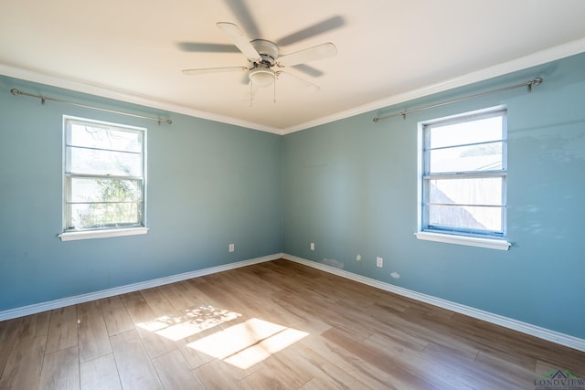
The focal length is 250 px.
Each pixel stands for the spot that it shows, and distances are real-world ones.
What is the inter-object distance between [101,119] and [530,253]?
4.75 m

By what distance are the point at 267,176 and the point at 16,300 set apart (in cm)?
345

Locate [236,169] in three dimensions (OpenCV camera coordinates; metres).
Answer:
(-0.95, -0.43, 4.19)

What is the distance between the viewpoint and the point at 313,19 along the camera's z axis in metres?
1.76

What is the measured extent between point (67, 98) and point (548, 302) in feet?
17.0

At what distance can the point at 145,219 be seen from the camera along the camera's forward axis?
3.29 metres

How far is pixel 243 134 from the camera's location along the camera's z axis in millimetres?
4273

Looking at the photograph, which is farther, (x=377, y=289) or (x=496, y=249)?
(x=377, y=289)

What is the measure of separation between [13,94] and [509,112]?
193 inches

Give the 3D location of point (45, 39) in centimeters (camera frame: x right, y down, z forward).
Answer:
(-202, -127, 202)

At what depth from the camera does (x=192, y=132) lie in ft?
12.1

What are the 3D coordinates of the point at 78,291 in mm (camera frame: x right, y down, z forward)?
(-2452, 1109, 2824)

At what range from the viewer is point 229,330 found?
2.32 meters

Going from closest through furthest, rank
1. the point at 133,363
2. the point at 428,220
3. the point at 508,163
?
the point at 133,363, the point at 508,163, the point at 428,220

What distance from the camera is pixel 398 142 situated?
3.14 meters

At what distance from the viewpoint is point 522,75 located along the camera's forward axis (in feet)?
7.48

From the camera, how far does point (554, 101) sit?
214cm

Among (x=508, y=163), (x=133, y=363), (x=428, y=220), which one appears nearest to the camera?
(x=133, y=363)

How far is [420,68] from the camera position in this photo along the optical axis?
2.44 metres

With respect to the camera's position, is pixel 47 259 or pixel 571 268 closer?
pixel 571 268

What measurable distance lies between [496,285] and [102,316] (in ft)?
13.0

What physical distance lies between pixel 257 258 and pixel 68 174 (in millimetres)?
2885
